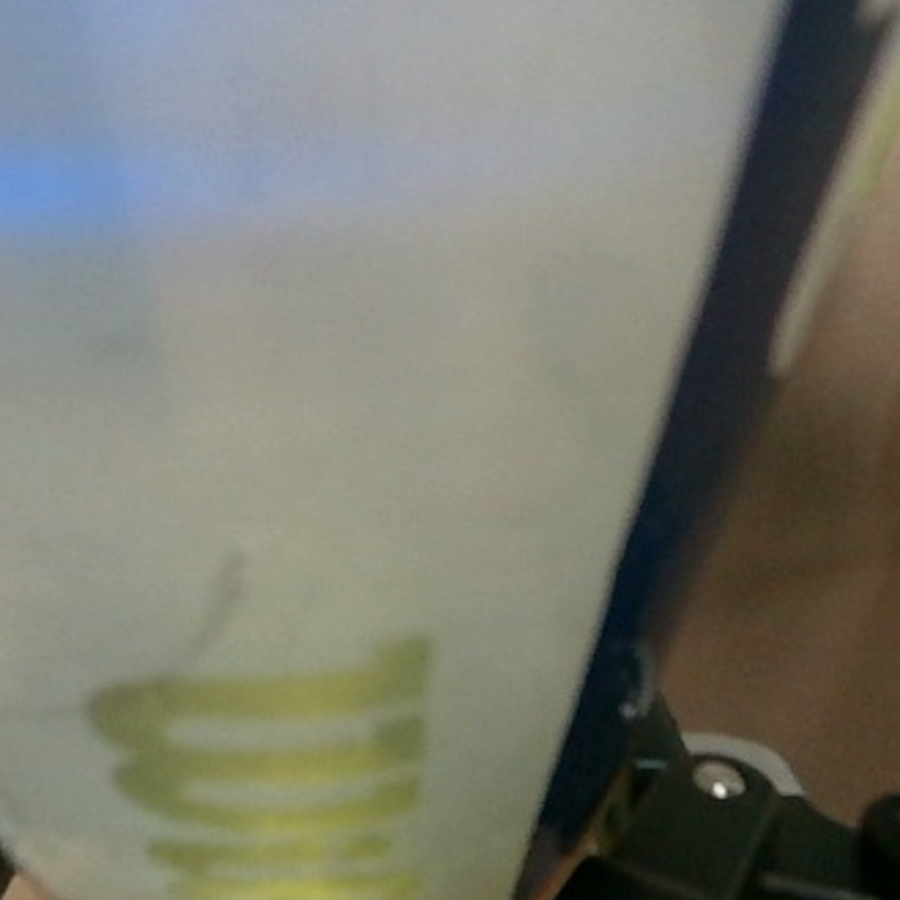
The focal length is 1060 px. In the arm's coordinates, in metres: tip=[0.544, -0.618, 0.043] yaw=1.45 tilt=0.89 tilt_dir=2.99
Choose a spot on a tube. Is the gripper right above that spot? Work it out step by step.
Tube: pixel (253, 321)
Spot straight below the gripper: (331, 816)
Error right in the picture: about 0.000 m
Error up in the picture: about -0.038 m, ignoring height (the point only appears above the landing spot because of the viewpoint)
Picture right, in the arm's axes = (cos(yaw), sin(yaw)) = (cos(1.45), sin(1.45)) = (0.121, 0.993)
Picture up, in the arm's axes = (-sin(yaw), cos(yaw)) = (-0.993, 0.121)
Move = error right * picture right + error up * picture up = 0.000 * (0.121, 0.993) + (-0.038) * (-0.993, 0.121) = (0.038, -0.005) m
New position = tip + move = (0.544, -0.618) + (0.038, -0.005) = (0.582, -0.623) m
Distance to move = sqrt(0.038^2 + (-0.005)^2) = 0.038 m
Lined up (within 0.02 m)? 0.038 >= 0.02, so no
